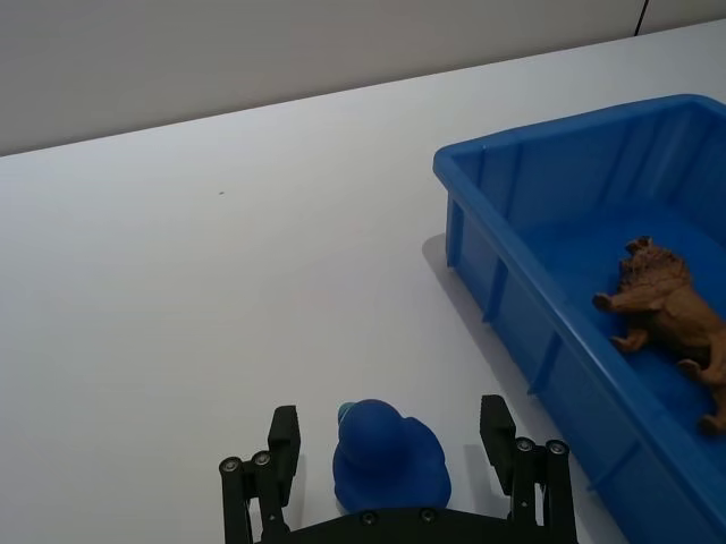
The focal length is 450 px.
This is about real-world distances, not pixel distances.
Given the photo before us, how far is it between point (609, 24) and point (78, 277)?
1.976 feet

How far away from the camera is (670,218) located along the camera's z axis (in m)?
0.29

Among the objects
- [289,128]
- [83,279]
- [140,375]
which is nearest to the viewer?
[140,375]

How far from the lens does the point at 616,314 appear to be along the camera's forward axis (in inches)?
9.45

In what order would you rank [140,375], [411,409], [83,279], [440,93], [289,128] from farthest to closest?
[440,93]
[289,128]
[83,279]
[140,375]
[411,409]

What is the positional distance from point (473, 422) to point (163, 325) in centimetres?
18.1

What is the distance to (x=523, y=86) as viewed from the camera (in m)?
0.44

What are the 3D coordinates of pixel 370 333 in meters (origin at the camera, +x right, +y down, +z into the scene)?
(0.003, 0.038, 0.252)

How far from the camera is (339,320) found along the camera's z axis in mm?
259

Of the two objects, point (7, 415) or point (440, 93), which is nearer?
point (7, 415)

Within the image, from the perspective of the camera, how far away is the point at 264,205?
33.3 centimetres

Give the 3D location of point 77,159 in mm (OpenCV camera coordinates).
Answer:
(-252, -93, 389)

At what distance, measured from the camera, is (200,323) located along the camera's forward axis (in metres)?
0.26

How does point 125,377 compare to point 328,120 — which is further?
point 328,120

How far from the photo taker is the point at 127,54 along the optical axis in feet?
1.29

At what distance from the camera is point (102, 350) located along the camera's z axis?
0.827ft

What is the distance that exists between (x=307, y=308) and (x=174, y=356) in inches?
3.10

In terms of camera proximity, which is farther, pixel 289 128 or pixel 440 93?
pixel 440 93

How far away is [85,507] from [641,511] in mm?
225

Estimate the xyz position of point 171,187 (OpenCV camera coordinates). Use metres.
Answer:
(-0.153, -0.062, 0.354)

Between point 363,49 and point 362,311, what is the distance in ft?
1.02

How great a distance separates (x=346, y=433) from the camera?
0.16 meters

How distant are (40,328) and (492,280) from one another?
26.2 centimetres
